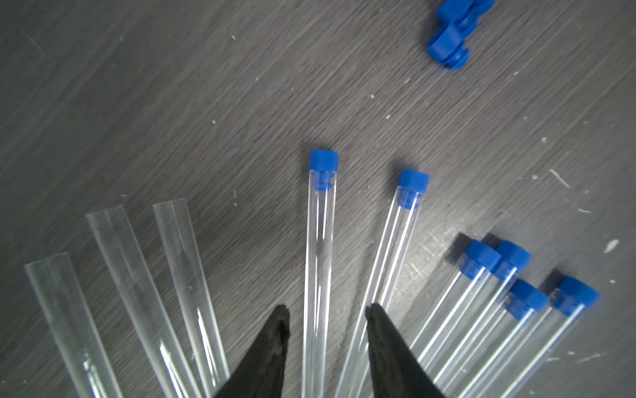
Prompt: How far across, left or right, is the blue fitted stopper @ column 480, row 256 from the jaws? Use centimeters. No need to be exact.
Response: 9 centimeters right

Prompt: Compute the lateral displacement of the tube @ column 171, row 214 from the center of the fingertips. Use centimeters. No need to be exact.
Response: 9 centimeters left

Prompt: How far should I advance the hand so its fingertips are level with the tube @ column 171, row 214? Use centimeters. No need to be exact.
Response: 5 centimeters

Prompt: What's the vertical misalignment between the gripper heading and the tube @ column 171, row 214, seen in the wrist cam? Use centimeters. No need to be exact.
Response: 2 centimeters up

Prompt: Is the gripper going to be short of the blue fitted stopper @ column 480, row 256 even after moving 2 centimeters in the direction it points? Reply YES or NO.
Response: YES

